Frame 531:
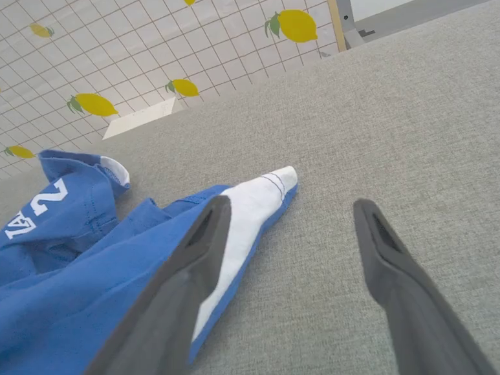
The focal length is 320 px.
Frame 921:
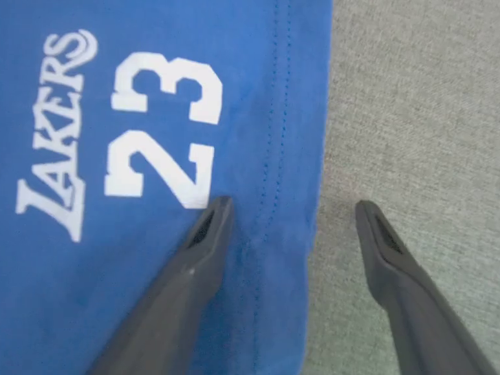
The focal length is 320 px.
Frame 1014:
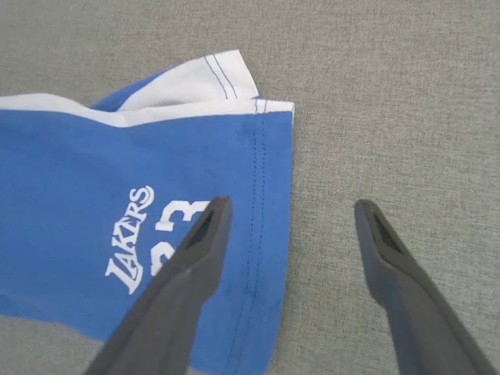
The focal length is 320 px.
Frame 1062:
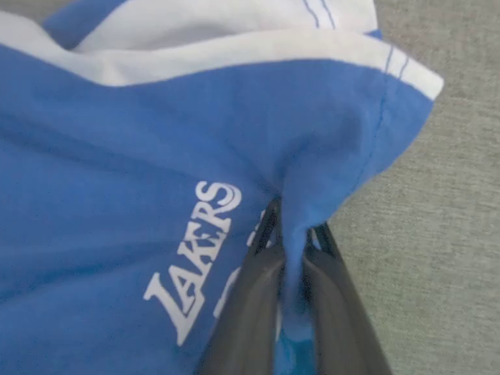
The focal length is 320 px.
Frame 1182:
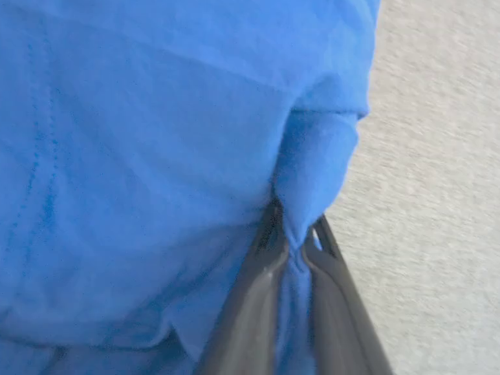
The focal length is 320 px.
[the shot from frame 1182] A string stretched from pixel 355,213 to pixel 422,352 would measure 9 cm.
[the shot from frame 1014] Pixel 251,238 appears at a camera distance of 16 cm.
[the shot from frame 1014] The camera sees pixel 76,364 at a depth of 19 cm.
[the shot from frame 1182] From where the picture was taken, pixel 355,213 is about 15 cm away.
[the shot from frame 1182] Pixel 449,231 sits 16 cm from the camera.
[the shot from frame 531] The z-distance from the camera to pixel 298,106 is 26 cm.
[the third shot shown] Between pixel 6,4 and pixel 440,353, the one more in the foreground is pixel 440,353.
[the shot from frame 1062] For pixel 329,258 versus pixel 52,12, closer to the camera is pixel 329,258.
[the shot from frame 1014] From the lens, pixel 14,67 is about 25 cm away.
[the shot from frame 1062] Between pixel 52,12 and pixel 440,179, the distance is 13 cm.
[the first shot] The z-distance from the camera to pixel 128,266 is 17 cm.
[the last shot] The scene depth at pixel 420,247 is 16 cm.
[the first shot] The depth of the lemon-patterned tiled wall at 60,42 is 77 cm.
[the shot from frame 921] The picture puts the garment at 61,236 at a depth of 10 cm.
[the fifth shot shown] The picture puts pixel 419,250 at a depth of 16 cm.
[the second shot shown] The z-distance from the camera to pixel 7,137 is 10 cm.
